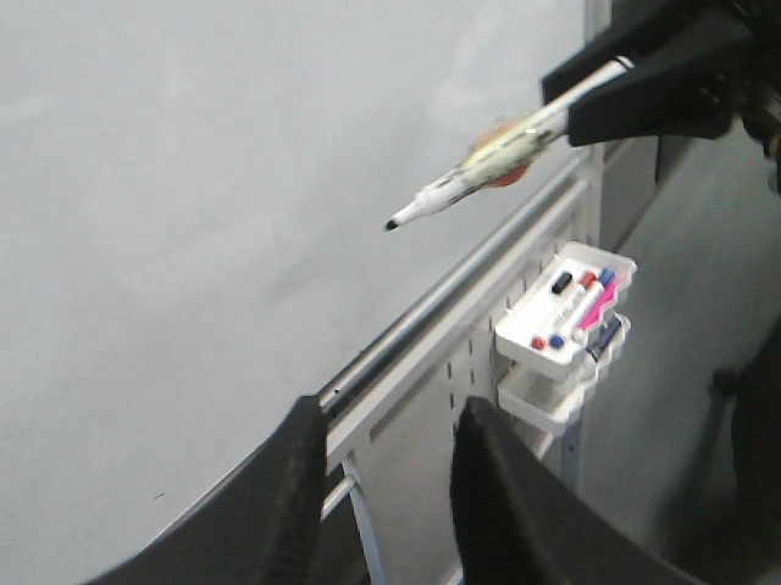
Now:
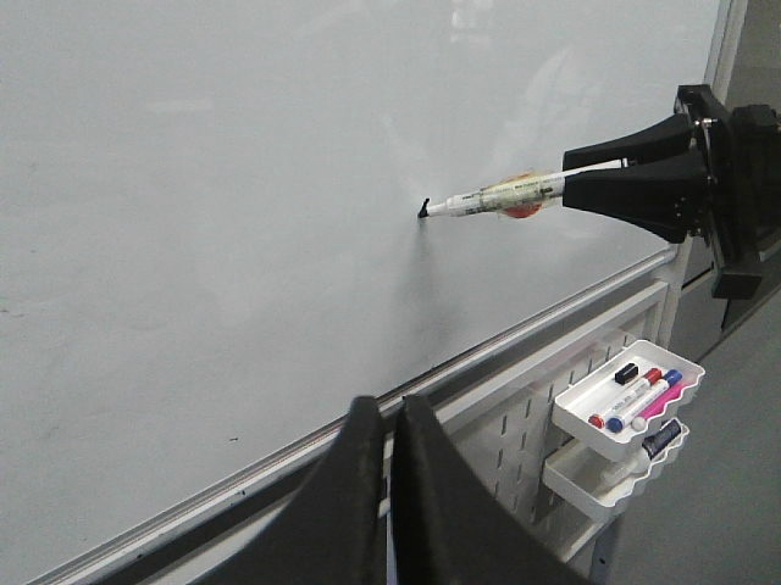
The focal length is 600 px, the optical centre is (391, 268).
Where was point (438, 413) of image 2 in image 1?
[377, 389]
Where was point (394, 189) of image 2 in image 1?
[265, 198]
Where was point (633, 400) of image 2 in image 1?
[571, 311]
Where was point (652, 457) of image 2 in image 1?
[597, 359]
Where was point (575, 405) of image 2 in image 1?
[516, 331]
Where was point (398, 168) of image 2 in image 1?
[263, 175]
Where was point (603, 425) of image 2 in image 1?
[545, 346]
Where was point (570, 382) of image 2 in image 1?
[507, 306]
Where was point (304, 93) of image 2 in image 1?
[116, 133]
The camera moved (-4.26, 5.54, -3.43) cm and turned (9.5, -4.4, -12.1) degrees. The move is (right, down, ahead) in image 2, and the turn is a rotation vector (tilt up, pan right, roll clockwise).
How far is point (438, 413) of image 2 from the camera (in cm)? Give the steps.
Same point in image 1: (377, 389)
Lens distortion: small
Without the rotation = (377, 389) rotated by (-9.5, 4.4, 12.1) degrees = (386, 495)
Shift in y = 495 - 413 = 82 px
Pixels from centre = 495 - 268 = 227 px
Depth = (focal length * move down - pixels from centre * move ahead) / shift = (600 * 5.54 - 227 * (-3.43)) / 82 = (3324 - (-778.61)) / 82 = 4102.61 / 82 = 50.0 cm
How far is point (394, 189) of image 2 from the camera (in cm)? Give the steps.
Same point in image 1: (265, 198)
Lens distortion: small
Without the rotation = (265, 198) rotated by (-9.5, 4.4, 12.1) degrees = (320, 278)
Shift in y = 278 - 189 = 89 px
Pixels from centre = 278 - 268 = 10 px
Depth = (focal length * move down - pixels from centre * move ahead) / shift = (600 * 5.54 - 10 * (-3.43)) / 89 = (3324 - (-34.3)) / 89 = 3358.3 / 89 = 37.7 cm
